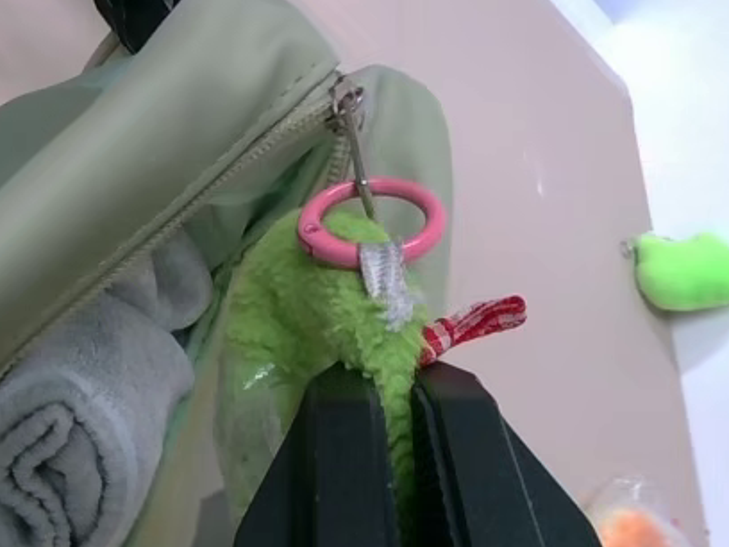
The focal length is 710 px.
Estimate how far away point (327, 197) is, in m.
0.10
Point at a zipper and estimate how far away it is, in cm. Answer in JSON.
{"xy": [333, 108], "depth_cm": 10.9}
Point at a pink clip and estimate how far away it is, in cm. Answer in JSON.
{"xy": [329, 249], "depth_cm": 9.5}
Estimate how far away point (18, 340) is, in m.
0.10
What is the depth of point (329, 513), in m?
0.07
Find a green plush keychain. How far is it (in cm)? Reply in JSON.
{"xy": [703, 272], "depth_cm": 61.0}
